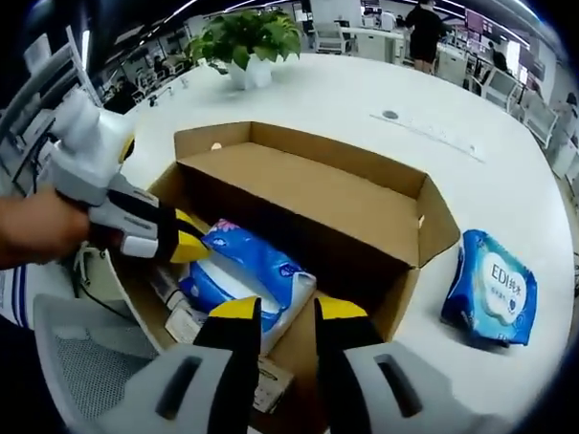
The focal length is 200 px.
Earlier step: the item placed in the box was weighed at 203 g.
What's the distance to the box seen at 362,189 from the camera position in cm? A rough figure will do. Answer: 23 cm
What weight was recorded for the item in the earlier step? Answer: The recorded weight was 203 g.
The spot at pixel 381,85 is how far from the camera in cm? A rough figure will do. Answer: 48 cm
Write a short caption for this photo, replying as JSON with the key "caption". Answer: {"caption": "A gripper reaches into an open cardboard box on a white office table"}
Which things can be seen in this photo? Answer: In view are an open cardboard box, blue and white packages, a potted plant, grippers with yellow tips, a hand, a white table, office chairs and a person in the background.
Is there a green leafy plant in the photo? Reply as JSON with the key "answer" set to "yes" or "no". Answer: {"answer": "yes"}
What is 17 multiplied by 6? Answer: It is 102.
